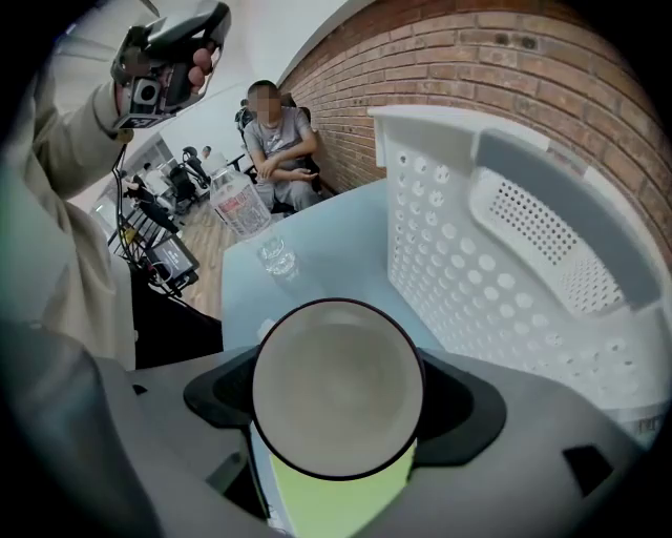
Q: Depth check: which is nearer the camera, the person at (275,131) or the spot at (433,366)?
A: the spot at (433,366)
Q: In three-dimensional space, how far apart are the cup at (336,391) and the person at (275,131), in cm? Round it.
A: 126 centimetres
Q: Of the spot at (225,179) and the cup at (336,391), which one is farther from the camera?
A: the spot at (225,179)
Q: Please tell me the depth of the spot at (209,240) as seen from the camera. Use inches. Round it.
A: 76 inches
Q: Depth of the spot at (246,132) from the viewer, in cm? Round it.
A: 76 centimetres
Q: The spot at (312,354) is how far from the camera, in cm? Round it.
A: 8 centimetres
